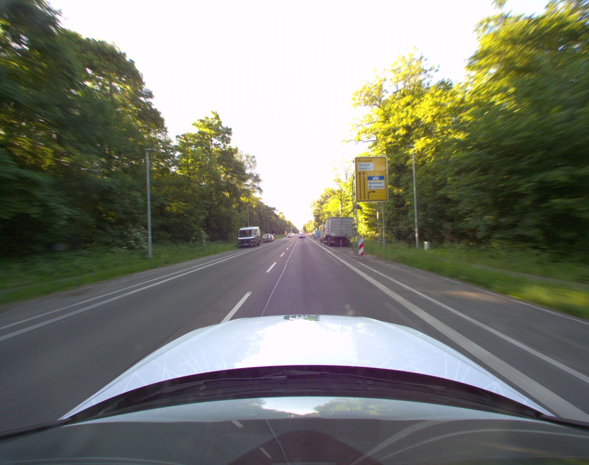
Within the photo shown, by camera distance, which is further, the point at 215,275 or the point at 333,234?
the point at 333,234

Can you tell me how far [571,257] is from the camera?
887cm

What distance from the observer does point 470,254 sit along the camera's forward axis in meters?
12.4

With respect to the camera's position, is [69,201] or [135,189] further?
[135,189]

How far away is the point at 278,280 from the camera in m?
7.19

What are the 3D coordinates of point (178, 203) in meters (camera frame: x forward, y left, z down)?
(23.45, 12.76, -2.89)

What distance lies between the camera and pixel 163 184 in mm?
23153

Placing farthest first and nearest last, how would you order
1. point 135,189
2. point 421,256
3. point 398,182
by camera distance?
point 398,182 → point 135,189 → point 421,256

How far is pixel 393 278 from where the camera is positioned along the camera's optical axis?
285 inches

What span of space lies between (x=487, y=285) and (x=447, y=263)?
2.49 metres

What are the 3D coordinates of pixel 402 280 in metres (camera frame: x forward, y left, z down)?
(6.92, -3.26, 1.53)

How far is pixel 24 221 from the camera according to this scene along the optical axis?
41.5 feet

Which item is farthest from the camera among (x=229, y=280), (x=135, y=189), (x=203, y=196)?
(x=203, y=196)

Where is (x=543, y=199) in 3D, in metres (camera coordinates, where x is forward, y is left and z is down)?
(9.82, -10.91, -1.41)

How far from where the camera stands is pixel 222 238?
41.7 meters

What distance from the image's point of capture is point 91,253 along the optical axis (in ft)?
45.7

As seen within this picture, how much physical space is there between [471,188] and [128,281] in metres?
15.2

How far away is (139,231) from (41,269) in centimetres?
786

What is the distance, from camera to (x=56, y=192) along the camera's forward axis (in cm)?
1217

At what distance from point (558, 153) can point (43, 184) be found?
866 inches

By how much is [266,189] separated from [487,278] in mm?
55159

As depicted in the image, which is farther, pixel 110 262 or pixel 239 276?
pixel 110 262

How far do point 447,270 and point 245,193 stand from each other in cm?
4850
